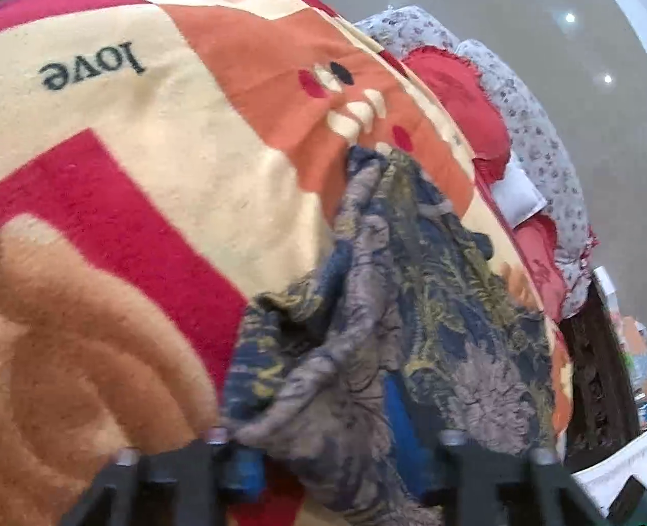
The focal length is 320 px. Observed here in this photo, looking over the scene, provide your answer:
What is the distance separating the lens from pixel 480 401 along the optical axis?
19.4 centimetres

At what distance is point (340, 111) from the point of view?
239 mm

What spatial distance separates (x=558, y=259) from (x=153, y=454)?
51.10 inches

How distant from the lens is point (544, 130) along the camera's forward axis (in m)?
0.791

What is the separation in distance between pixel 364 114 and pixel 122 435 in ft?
0.918

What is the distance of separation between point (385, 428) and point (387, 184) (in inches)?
5.73

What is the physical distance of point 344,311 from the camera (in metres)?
0.128

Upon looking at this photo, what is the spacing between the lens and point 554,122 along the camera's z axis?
35.38 inches

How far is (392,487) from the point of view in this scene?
106 mm

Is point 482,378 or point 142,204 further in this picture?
point 482,378

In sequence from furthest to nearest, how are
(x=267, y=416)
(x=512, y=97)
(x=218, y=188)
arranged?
(x=512, y=97) → (x=218, y=188) → (x=267, y=416)

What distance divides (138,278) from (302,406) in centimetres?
6.9

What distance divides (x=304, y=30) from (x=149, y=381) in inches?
13.69

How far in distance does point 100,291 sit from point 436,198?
267 mm

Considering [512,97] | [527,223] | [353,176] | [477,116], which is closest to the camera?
[353,176]

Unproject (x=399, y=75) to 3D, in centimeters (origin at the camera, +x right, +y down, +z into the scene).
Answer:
(9.8, -25.5, 35.7)

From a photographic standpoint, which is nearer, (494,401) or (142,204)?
(142,204)

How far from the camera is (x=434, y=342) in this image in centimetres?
18.4

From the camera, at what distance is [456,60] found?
2.435 feet

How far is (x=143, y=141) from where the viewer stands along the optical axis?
0.110 meters

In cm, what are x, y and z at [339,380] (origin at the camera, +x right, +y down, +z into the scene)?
(0.6, 4.5, 11.5)

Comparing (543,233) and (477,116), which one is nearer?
(477,116)

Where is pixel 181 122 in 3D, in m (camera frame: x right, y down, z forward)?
(-0.067, -0.068, 0.128)
